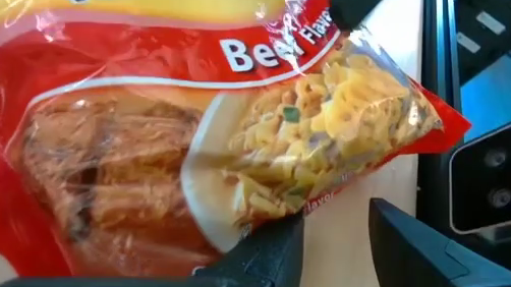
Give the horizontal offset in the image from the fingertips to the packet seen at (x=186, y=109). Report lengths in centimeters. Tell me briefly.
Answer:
Taken left-right from the claw, the packet seen at (x=186, y=109) is located 4.1 cm left.
